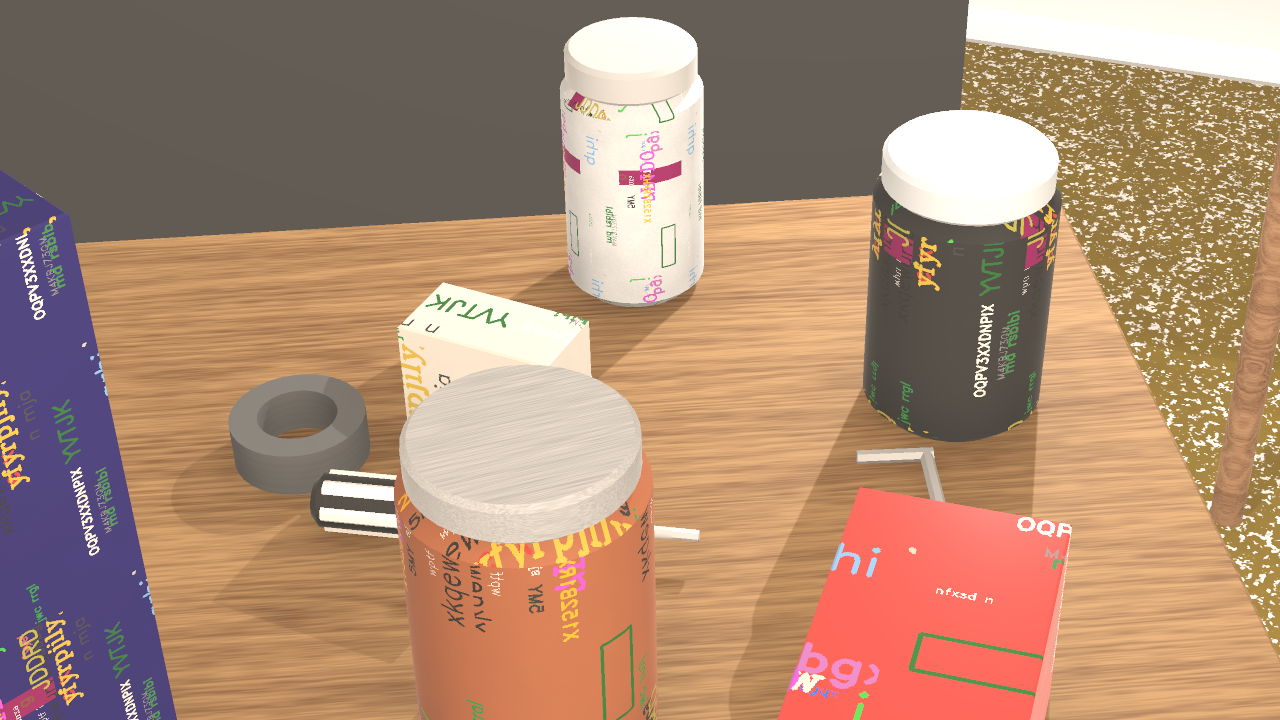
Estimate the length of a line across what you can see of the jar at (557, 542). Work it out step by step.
Real size: about 7.8 cm
Edges: (400, 546), (653, 541)
Size in the image = sqrt((653 - 400)^2 + (546 - 541)^2) = 253 px
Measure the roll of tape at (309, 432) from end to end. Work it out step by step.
Real size: about 5.3 cm
Edges: (232, 445), (367, 423)
Size in the image = sqrt((367 - 232)^2 + (445 - 423)^2) = 137 px
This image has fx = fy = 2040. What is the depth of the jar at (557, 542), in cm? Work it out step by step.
Distance from the camera = focal length * real size / size in the image = 2040 * 7.8 / 253 = 62.9 cm
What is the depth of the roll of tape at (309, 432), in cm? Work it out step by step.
Distance from the camera = focal length * real size / size in the image = 2040 * 5.3 / 137 = 78.9 cm
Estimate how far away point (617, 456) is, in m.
0.61
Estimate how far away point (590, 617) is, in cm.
62.2
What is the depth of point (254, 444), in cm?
79.8
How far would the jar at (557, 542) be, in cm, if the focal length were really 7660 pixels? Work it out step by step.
Distance from the camera = focal length * real size / size in the image = 7660 * 7.8 / 253 = 236.2 cm
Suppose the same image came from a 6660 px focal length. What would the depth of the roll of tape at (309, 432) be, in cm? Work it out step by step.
Distance from the camera = focal length * real size / size in the image = 6660 * 5.3 / 137 = 257.6 cm
